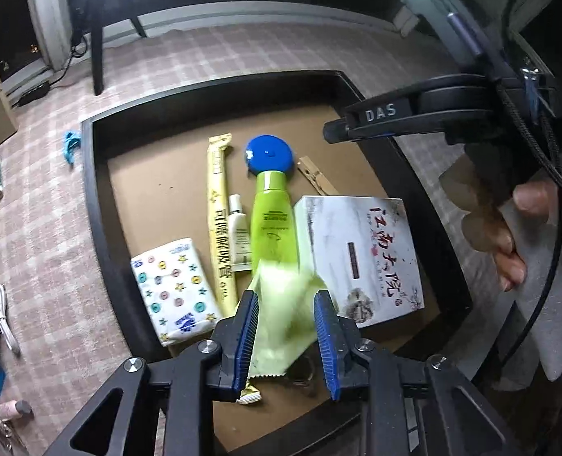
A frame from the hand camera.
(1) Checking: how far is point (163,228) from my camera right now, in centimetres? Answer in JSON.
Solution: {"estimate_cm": 21.2}
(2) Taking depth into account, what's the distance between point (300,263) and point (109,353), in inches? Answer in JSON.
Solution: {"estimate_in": 7.7}
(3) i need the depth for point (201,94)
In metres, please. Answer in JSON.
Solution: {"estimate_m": 0.238}
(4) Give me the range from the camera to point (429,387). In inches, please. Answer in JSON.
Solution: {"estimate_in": 2.1}
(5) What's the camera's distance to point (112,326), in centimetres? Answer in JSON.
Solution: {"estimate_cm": 17.7}
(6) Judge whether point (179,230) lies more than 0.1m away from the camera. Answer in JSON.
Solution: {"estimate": true}
